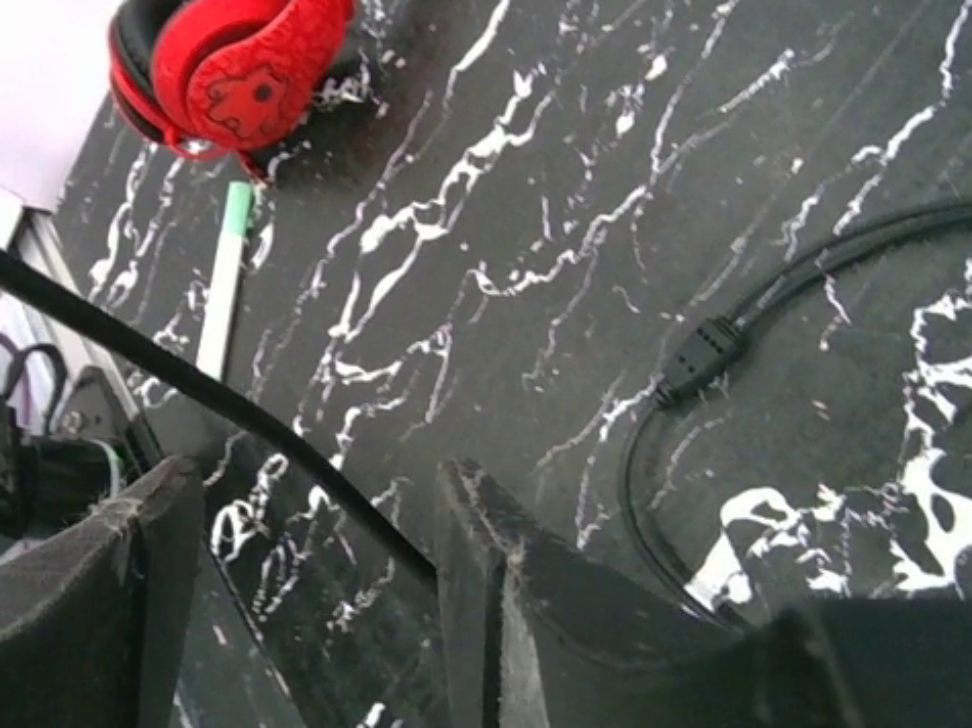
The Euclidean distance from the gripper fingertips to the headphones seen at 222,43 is 32.7 centimeters.
